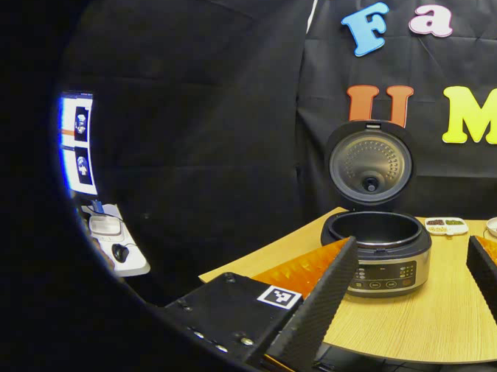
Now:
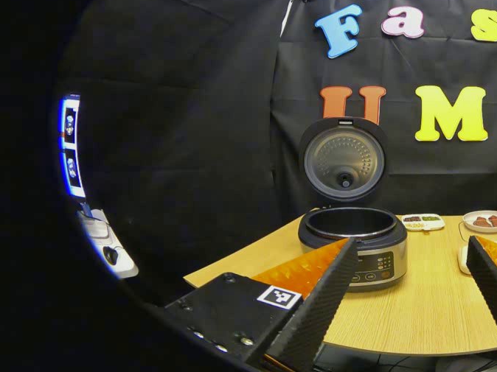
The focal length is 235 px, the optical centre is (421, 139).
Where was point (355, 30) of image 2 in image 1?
[382, 28]
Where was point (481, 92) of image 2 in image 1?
out of view
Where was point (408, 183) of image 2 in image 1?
[434, 186]
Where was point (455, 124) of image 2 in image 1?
[483, 126]
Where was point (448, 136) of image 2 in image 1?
[476, 139]
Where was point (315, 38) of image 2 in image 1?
[341, 36]
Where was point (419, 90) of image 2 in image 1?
[447, 91]
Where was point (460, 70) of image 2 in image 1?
[489, 71]
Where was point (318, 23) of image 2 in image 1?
[345, 20]
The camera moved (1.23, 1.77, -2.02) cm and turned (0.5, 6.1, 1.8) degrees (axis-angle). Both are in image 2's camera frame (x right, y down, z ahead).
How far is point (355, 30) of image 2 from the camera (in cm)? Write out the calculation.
Match in image 1: (382, 28)
Lens distortion: too large to triangulate
Estimated depth ≈ 113.9 cm
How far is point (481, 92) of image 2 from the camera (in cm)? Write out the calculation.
Match in image 1: out of view, so can't triangulate
Estimated depth ≈ 116.7 cm
